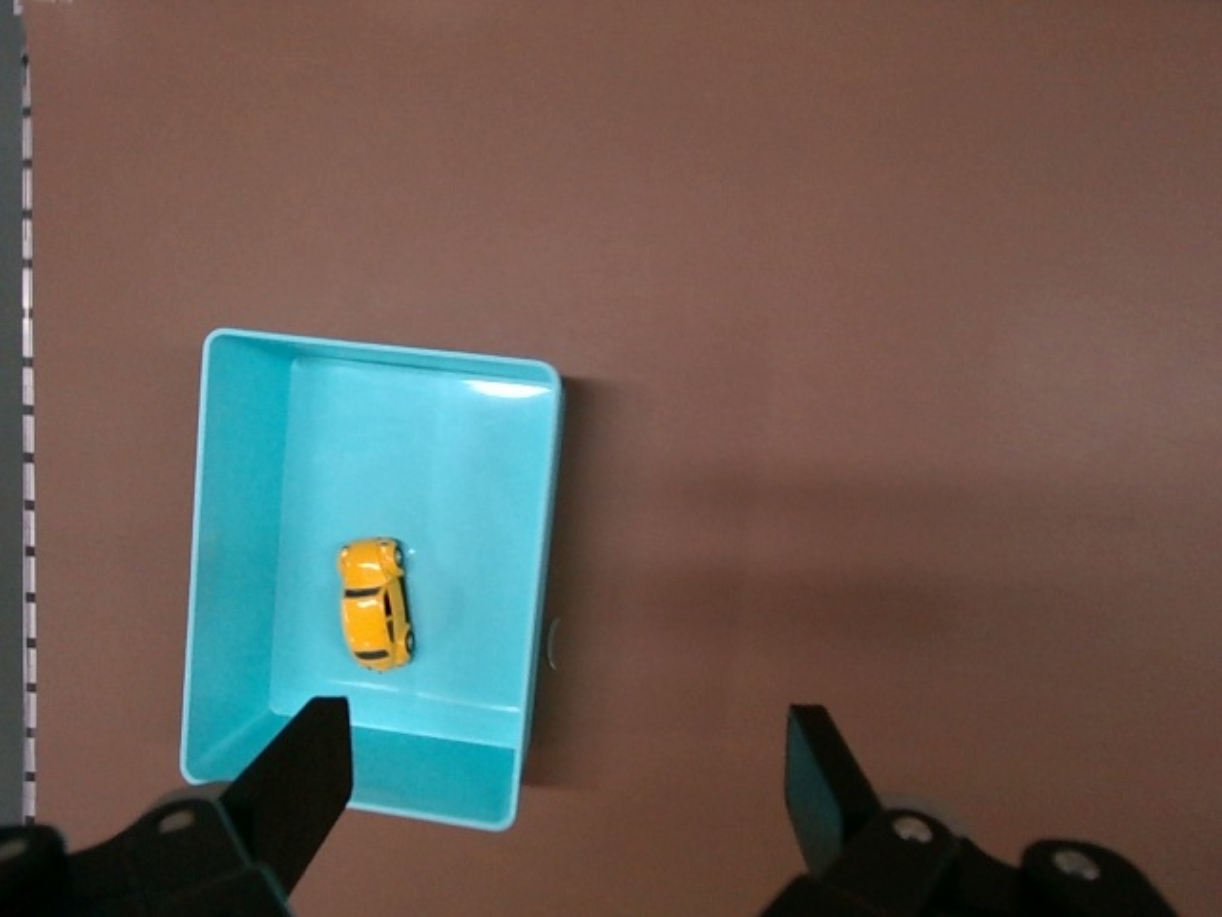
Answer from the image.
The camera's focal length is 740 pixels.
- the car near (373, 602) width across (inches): 1.9
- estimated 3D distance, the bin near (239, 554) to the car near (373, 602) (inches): 4.2
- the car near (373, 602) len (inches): 4.2
